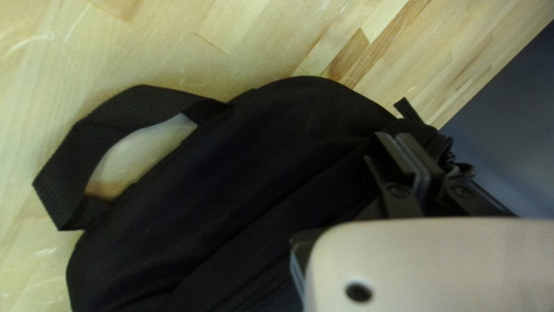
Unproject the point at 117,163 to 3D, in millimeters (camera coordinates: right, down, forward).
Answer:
(-92, 7, 181)

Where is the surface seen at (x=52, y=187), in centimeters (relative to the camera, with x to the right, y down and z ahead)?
(-11.4, 1.9, 15.9)

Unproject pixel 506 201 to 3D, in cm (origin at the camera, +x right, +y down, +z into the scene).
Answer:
(48.4, 10.3, 62.1)

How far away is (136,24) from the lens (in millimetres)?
134

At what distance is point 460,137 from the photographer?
679 millimetres

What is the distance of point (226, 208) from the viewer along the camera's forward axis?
0.555 ft

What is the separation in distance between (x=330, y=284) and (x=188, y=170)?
0.402 feet

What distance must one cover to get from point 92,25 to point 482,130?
754 millimetres

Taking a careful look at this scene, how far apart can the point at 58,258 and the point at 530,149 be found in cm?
78.5

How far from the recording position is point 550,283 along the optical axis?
6.4 centimetres

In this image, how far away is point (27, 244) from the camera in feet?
0.60

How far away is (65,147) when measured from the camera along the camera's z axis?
151mm

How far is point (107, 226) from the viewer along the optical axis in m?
0.18

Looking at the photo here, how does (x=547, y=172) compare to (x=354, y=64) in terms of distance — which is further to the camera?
(x=547, y=172)

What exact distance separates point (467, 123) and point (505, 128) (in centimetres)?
6.9

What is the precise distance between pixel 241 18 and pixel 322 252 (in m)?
0.13

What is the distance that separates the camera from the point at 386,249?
0.08m

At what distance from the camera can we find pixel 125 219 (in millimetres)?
174

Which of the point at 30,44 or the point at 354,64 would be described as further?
the point at 354,64

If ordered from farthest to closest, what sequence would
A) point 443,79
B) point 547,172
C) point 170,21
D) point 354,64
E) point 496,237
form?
1. point 547,172
2. point 443,79
3. point 354,64
4. point 170,21
5. point 496,237

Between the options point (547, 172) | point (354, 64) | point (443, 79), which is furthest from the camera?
point (547, 172)

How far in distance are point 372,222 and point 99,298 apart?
15.3cm

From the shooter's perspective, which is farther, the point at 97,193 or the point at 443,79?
the point at 443,79
